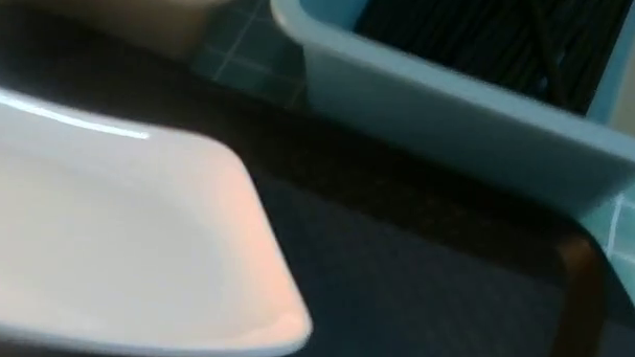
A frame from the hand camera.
How much distance separates the camera from pixel (557, 130)?
=> 46.4cm
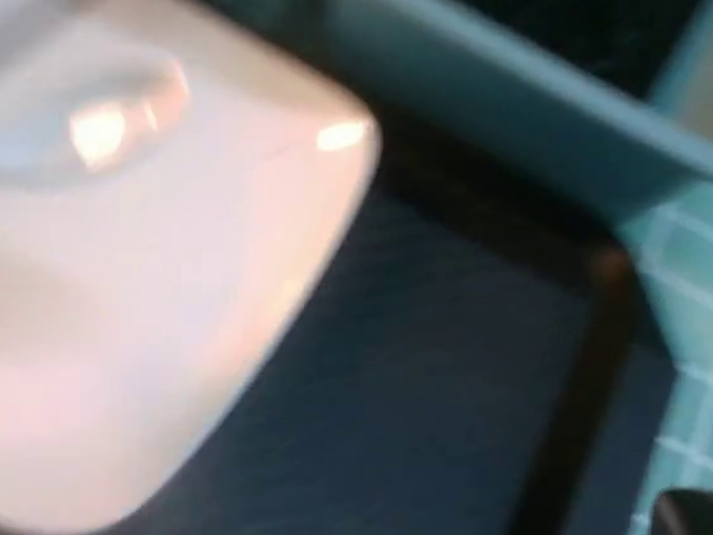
How much distance separates the camera from the blurred small dish seen at (78, 115)?
=> 49.1cm
